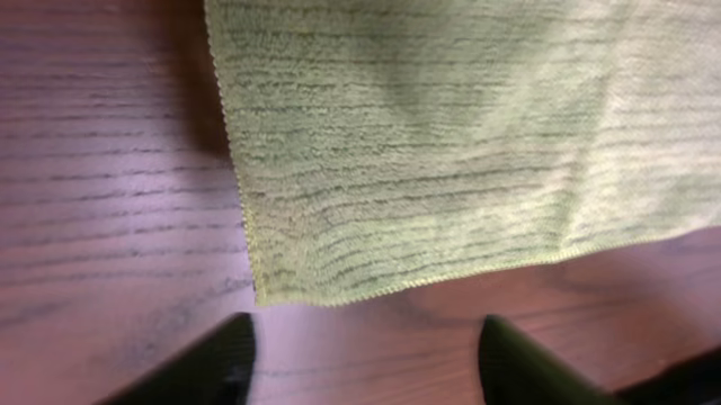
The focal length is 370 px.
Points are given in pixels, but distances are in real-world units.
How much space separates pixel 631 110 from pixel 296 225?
162 millimetres

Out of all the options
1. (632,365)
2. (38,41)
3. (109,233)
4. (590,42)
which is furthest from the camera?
(632,365)

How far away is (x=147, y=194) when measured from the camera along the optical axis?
0.393 feet

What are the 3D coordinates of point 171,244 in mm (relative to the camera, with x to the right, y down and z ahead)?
(-68, 15, 130)

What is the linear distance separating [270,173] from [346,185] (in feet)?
0.095

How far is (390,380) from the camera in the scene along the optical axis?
20.6 cm

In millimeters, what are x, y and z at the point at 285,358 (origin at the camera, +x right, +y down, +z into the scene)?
(-37, 74, 173)

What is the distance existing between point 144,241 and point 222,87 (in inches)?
2.39

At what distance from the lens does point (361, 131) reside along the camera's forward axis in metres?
0.133

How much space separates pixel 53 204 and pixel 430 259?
144 millimetres

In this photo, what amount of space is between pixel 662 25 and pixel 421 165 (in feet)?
0.391

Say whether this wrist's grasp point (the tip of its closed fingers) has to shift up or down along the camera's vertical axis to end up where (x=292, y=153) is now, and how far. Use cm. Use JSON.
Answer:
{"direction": "up", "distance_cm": 5.1}

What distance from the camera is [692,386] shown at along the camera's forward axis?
32.7 centimetres

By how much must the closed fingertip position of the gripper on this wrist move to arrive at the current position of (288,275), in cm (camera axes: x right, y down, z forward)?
(-3.0, -0.4, 5.7)

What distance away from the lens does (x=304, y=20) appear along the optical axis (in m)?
0.111

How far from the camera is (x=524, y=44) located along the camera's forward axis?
5.39 inches

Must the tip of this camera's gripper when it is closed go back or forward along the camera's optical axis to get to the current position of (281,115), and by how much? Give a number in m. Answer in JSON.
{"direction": "forward", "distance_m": 0.027}

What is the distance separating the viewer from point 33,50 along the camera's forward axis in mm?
95

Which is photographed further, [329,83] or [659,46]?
[659,46]

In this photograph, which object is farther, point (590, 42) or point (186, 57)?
point (590, 42)

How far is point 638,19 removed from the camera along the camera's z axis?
0.484ft

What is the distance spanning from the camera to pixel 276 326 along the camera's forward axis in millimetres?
163

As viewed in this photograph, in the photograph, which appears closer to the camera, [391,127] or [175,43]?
[175,43]

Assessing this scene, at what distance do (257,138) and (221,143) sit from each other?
0.038ft

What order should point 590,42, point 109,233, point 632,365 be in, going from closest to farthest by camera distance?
point 109,233, point 590,42, point 632,365

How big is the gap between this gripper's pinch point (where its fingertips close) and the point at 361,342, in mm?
96

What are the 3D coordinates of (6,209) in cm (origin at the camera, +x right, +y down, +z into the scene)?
(-10.8, 0.2, 10.9)
